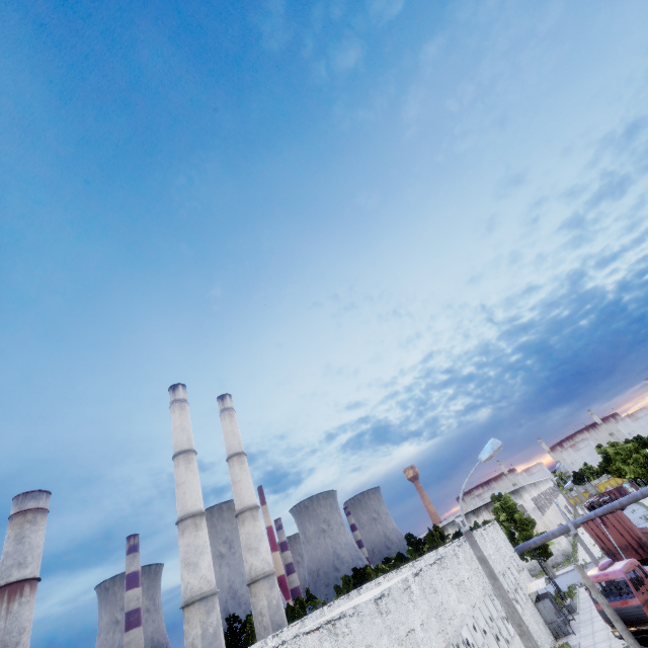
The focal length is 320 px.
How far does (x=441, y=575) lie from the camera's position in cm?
1795

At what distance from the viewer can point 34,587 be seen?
52.8m

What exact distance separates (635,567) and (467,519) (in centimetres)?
3857

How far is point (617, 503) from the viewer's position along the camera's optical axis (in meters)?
28.5

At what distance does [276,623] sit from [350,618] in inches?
878

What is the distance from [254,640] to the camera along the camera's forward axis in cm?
3169

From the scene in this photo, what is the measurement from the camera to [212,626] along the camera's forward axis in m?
24.9

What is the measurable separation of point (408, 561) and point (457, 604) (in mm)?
24357

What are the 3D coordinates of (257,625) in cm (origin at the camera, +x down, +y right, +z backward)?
(2698, -594, -2902)

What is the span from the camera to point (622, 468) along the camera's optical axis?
68.1m

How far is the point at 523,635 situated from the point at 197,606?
26749mm

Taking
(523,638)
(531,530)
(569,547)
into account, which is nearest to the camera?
(523,638)

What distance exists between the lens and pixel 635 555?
810 inches

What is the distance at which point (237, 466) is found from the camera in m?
37.6

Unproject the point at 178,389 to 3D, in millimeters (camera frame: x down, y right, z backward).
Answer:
(7685, -17097, -38125)

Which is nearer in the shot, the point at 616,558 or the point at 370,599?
the point at 370,599

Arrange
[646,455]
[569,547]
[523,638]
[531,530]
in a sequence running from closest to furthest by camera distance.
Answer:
[523,638] → [531,530] → [569,547] → [646,455]

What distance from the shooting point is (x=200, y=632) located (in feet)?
80.2

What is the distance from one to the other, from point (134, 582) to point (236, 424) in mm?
71672

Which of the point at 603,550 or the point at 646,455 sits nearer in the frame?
the point at 603,550

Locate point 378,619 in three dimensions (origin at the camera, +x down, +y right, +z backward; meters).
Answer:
(11.39, 2.09, -12.51)

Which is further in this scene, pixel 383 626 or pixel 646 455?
pixel 646 455

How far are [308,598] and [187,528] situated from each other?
21931mm
